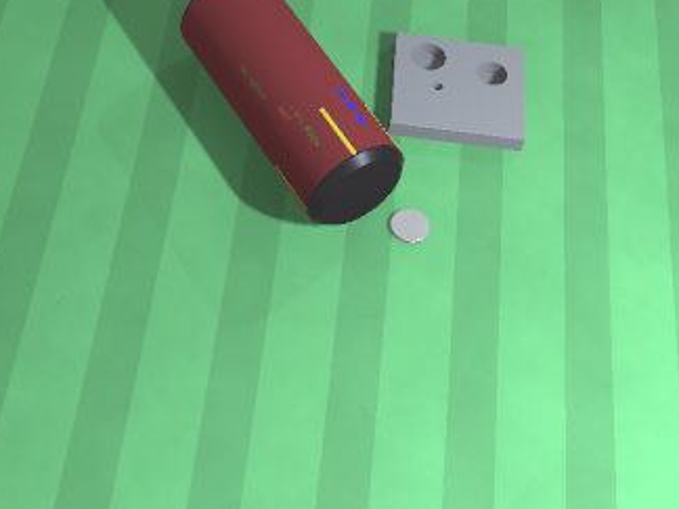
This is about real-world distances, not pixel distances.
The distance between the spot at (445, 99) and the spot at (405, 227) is 8 cm.
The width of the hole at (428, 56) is 2 cm.
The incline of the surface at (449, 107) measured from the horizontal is 0 deg.
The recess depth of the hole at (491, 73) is 1 cm.
